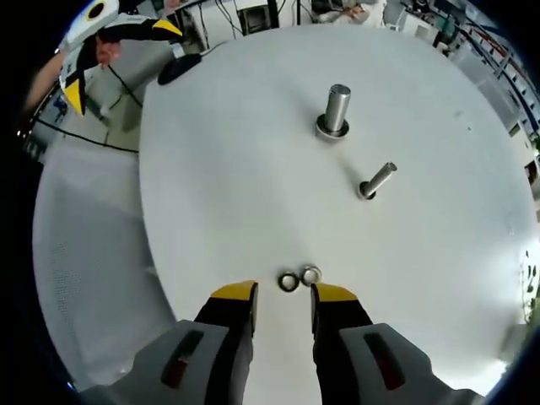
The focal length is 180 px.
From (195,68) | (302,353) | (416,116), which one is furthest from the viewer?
(195,68)

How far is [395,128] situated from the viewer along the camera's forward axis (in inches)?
7.24

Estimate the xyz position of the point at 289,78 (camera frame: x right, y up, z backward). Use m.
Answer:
(0.019, 0.194, -0.221)

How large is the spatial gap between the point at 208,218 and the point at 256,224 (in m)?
0.051

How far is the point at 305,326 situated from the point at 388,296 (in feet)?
0.283

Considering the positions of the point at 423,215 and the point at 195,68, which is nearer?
the point at 423,215

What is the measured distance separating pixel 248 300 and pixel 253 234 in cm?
8.7

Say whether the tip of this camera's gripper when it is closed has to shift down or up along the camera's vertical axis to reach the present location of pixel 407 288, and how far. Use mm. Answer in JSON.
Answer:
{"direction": "down", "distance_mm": 23}

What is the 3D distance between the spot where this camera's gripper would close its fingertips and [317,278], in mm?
39

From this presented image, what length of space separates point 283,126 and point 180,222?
159 millimetres

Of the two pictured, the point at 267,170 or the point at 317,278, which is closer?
the point at 317,278

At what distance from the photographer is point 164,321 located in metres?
0.148

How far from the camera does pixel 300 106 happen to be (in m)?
0.202

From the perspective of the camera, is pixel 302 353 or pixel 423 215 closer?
pixel 302 353

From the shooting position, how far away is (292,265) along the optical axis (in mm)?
154

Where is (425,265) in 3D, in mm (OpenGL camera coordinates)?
(162, -64, -137)

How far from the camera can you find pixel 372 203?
0.162 metres

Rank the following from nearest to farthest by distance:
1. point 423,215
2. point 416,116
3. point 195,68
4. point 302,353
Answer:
point 302,353 → point 423,215 → point 416,116 → point 195,68

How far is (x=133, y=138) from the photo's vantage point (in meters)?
0.708

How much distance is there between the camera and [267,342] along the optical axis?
0.442 feet

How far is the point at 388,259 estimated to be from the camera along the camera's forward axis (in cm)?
14.6

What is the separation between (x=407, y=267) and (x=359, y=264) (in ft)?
0.188

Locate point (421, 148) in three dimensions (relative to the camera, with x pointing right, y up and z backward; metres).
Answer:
(0.194, 0.078, -0.174)

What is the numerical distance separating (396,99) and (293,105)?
6.94 inches

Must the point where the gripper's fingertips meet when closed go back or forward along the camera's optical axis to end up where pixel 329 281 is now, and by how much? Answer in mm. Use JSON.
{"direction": "forward", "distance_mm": 21}

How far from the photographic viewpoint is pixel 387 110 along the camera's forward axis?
193mm

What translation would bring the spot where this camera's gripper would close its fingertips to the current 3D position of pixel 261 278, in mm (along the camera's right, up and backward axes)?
(-18, -3, -28)
